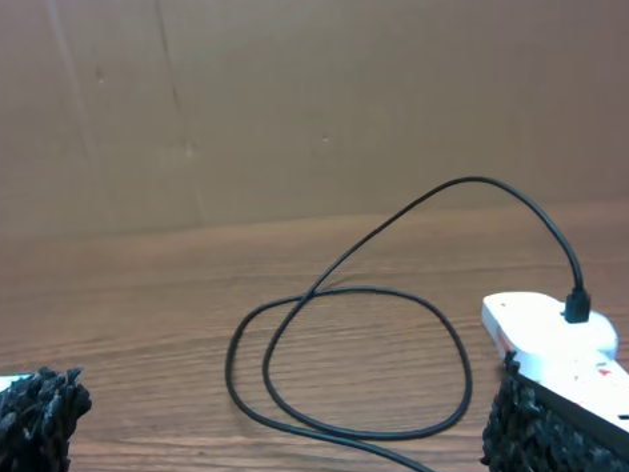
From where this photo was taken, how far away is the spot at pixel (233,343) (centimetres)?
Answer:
The camera is separated from the spot at pixel (233,343) by 38.8 cm.
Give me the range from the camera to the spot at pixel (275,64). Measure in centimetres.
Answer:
From the lens, the spot at pixel (275,64) is about 55.0 cm away.
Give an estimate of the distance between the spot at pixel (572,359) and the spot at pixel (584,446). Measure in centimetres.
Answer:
The Euclidean distance from the spot at pixel (572,359) to the spot at pixel (584,446) measures 25.4 cm.
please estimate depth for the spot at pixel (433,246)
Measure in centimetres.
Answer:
Relative to the camera, the spot at pixel (433,246) sits at a depth of 53.1 cm.
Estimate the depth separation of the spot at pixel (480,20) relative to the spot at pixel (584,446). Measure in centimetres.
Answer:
The front-to-back separation from the spot at pixel (584,446) back to the spot at pixel (480,20) is 45.8 cm.
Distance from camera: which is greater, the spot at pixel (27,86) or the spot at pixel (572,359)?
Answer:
Of the spot at pixel (27,86) and the spot at pixel (572,359), the one sitting further away is the spot at pixel (27,86).
